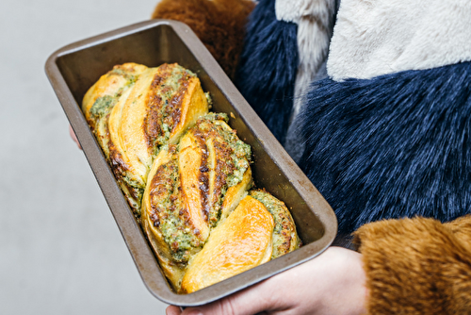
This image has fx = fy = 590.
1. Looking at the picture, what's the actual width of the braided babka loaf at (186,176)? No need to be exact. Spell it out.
four inches
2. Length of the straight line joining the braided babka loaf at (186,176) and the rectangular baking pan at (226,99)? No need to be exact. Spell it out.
three inches
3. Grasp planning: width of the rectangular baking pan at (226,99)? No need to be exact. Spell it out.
six inches
